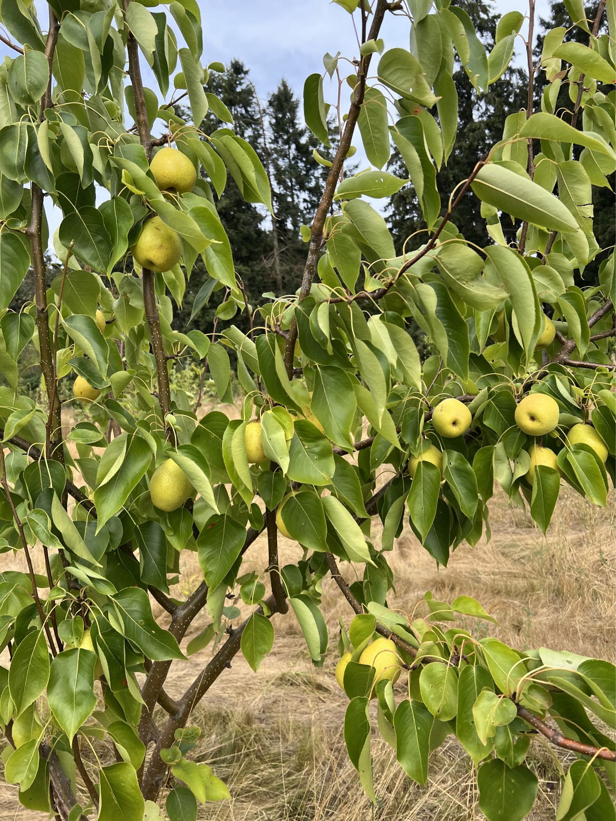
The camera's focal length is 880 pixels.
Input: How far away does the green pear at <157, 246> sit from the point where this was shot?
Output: 103.2 cm from the camera.
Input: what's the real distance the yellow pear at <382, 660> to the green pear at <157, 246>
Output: That's roughly 54.0 cm.
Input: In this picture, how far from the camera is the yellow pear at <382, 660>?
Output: The depth is 96.8 cm.
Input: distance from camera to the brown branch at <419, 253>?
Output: Estimated at 89.6 cm.
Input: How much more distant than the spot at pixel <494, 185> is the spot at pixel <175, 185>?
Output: The spot at pixel <175, 185> is 26.1 cm farther back.
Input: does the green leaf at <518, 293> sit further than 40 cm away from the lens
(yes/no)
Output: yes
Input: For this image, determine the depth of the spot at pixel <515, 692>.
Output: It's 82.9 cm away.
